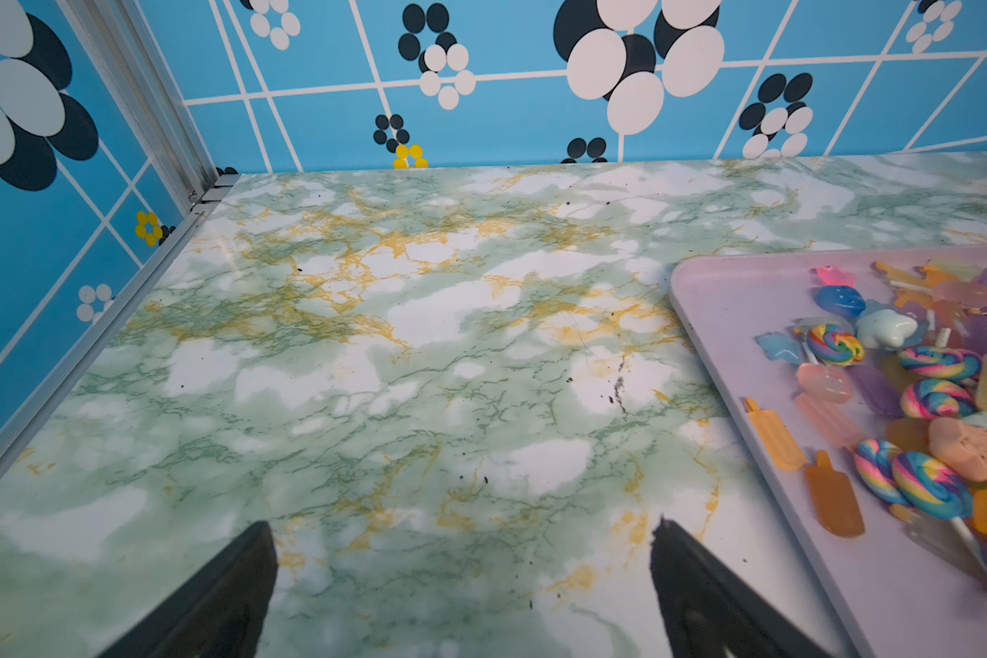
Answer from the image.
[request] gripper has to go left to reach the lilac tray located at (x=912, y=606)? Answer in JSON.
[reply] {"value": false}
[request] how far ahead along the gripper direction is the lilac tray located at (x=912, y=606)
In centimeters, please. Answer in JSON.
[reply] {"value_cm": 2.3}
